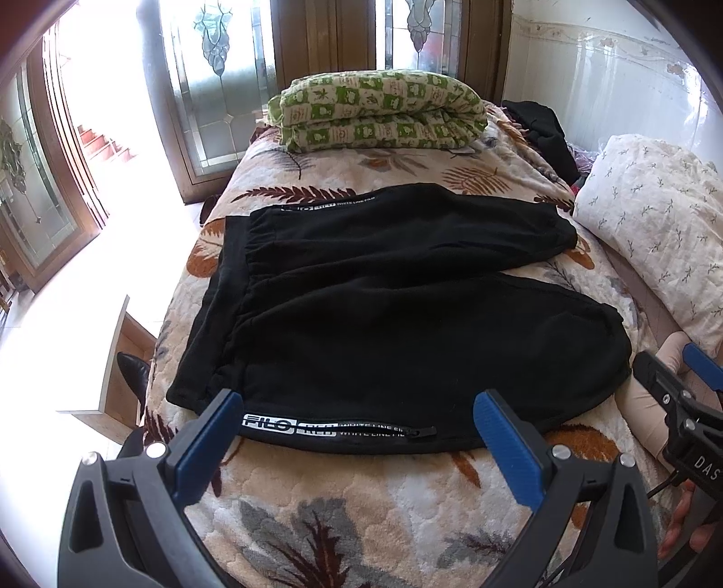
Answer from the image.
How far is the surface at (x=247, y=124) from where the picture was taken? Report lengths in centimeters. Looks like 100.7 centimeters.
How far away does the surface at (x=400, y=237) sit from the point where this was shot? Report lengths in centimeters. About 32.9 centimeters from the camera.
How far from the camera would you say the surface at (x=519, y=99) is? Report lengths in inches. I'd say 32.9 inches.
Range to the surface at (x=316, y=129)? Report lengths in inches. Somewhere near 18.3 inches.
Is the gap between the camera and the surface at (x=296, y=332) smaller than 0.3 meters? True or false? True.
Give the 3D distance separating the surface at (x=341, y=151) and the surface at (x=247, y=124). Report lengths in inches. That's roughly 34.6 inches.
